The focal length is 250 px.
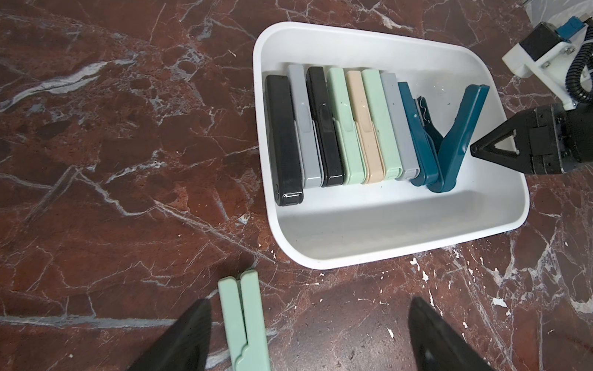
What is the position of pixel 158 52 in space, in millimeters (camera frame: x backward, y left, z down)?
(-297, 163, -149)

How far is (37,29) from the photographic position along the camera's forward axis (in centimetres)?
26.8

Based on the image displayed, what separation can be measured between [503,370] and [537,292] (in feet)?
0.436

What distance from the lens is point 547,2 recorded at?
1.815ft

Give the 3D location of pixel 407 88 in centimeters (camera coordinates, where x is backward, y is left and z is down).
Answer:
(-34.7, -16.3, -13.3)

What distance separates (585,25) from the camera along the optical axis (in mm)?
222

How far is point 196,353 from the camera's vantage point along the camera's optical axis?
89 mm

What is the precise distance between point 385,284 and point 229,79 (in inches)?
12.27

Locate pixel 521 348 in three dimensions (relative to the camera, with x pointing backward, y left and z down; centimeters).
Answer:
(-35.2, -32.2, 21.7)

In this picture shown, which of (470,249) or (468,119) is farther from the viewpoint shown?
(470,249)

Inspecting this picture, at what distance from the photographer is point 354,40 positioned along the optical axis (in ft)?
0.975

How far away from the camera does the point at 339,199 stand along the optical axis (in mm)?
318

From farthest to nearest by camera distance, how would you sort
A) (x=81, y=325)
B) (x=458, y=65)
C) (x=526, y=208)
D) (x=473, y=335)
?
(x=458, y=65)
(x=473, y=335)
(x=526, y=208)
(x=81, y=325)

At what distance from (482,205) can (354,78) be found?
0.260m

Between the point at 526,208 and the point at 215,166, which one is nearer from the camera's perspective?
the point at 215,166

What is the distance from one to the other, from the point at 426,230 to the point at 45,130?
1.442 ft

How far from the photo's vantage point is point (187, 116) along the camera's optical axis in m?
0.292

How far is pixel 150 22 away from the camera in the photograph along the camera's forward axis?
0.991 ft

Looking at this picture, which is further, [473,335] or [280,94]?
[473,335]

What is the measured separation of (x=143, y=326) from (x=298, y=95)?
0.269 metres

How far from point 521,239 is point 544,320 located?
0.114 metres

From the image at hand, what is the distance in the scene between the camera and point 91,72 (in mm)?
274

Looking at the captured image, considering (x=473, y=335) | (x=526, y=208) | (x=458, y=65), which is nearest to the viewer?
(x=526, y=208)
